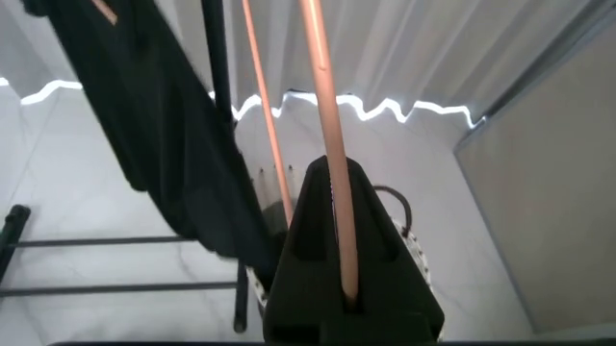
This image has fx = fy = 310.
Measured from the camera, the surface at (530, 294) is 44.0 inches away.
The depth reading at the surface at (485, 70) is 55.8 inches.
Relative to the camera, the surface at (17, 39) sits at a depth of 43.7 inches.
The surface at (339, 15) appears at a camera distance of 45.1 inches.
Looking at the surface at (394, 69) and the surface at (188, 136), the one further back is the surface at (394, 69).
